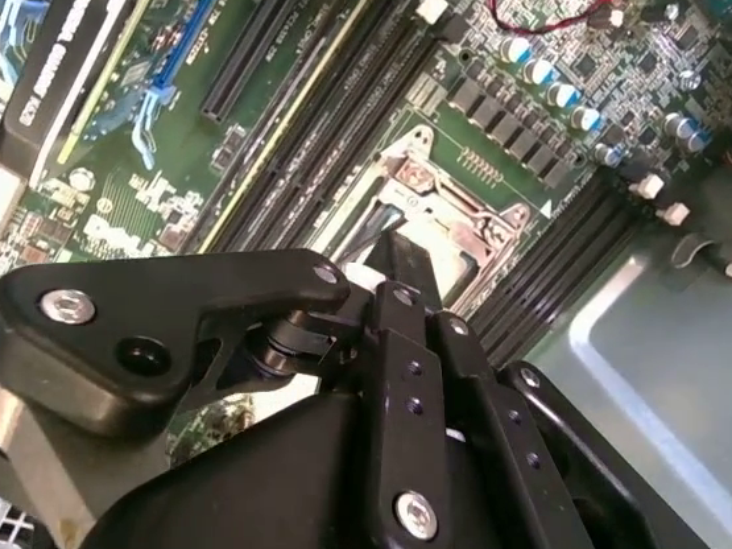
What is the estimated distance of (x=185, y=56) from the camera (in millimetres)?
176

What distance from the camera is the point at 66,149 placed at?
4.61 inches

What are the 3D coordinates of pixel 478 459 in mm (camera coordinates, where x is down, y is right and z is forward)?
(31, 19, 85)

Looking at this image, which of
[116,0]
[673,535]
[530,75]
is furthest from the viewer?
[530,75]

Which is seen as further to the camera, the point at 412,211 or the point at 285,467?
the point at 412,211

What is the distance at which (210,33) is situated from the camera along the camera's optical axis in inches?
6.86

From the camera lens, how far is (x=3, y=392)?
2.62 inches

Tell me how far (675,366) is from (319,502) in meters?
0.190

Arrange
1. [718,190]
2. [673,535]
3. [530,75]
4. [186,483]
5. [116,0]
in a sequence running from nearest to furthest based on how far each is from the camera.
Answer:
[186,483]
[673,535]
[116,0]
[530,75]
[718,190]

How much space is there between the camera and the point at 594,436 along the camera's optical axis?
4.13 inches

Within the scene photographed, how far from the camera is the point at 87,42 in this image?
109mm

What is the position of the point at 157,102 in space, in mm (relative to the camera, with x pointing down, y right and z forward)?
(-55, -67, 170)

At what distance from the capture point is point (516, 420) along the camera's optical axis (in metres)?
0.091

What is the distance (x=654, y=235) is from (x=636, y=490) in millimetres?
174

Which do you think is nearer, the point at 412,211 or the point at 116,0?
the point at 116,0

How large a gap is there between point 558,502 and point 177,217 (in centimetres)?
16.9

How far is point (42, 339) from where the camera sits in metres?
0.063

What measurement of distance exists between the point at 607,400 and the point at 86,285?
0.209 meters

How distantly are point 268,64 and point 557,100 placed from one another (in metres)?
0.106

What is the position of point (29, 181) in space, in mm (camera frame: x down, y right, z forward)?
(-22, -78, 123)

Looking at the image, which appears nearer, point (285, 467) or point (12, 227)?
point (285, 467)

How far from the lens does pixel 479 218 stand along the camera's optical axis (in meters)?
0.217

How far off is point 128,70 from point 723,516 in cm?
21.7
